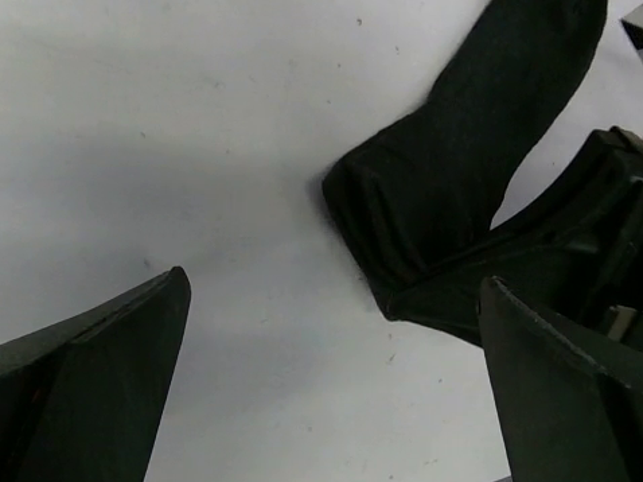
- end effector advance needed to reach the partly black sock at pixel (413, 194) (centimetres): 10.2
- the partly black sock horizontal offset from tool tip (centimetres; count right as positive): 3.5
